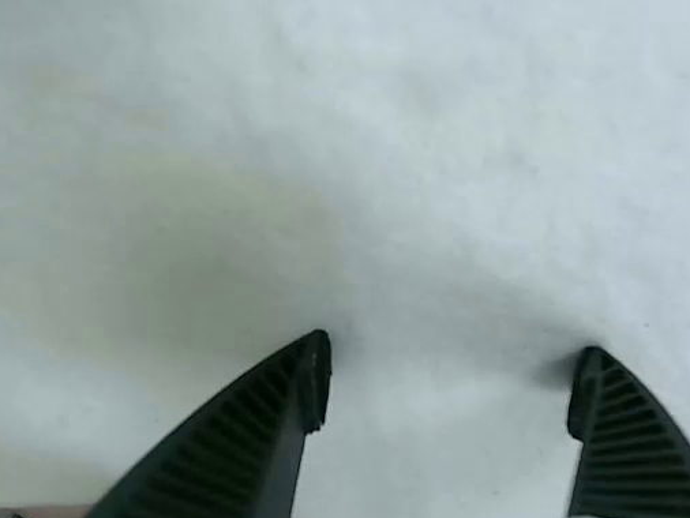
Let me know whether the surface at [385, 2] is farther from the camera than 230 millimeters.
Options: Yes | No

No

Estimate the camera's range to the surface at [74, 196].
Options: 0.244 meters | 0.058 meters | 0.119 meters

0.119 meters

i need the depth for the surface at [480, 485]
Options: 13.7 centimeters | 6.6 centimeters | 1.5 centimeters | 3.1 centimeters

13.7 centimeters

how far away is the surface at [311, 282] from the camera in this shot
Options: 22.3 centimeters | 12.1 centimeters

12.1 centimeters

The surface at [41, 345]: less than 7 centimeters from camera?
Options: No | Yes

No

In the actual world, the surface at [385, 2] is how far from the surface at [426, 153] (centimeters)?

2.5 centimeters

